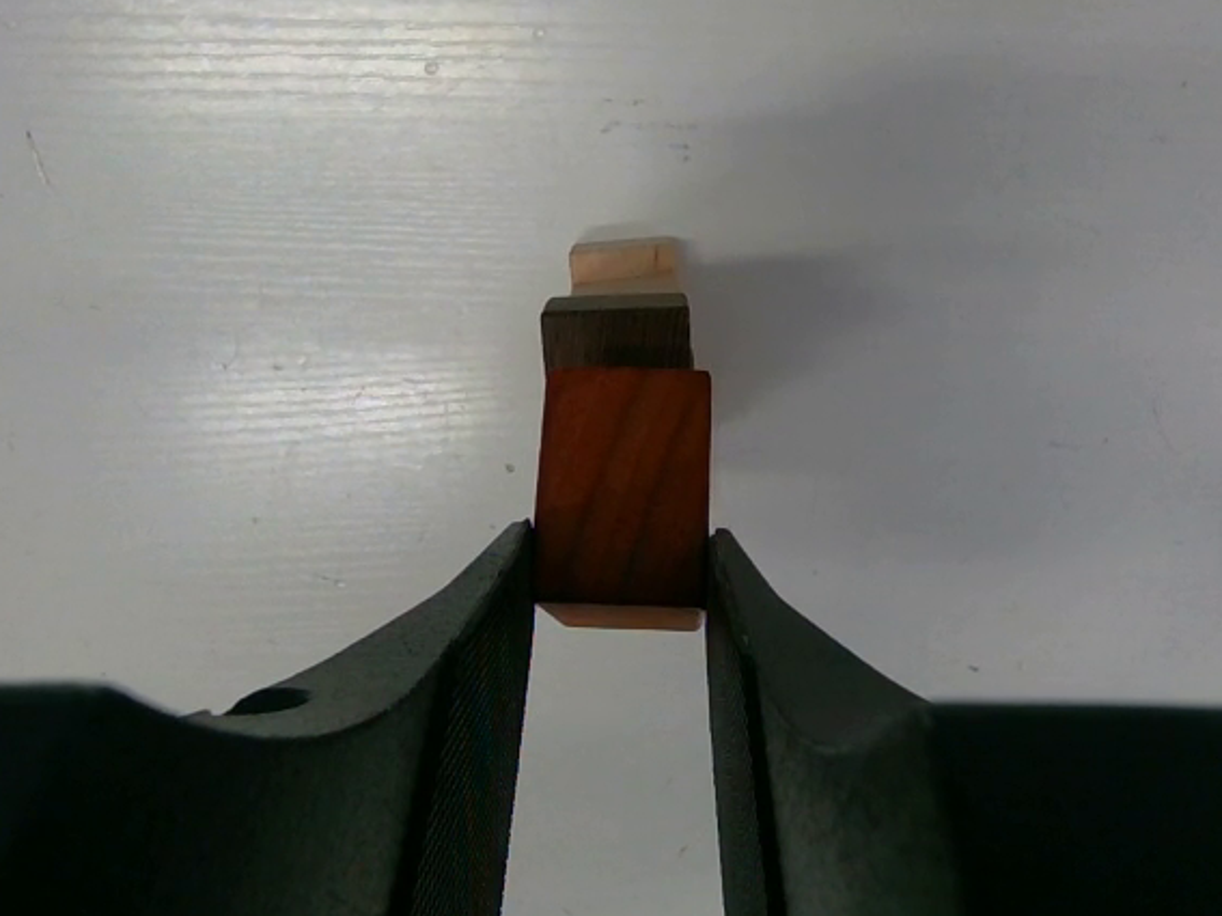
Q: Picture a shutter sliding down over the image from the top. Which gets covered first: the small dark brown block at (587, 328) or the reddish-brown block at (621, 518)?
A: the small dark brown block
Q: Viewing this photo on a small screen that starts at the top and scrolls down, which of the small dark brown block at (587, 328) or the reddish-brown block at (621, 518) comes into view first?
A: the small dark brown block
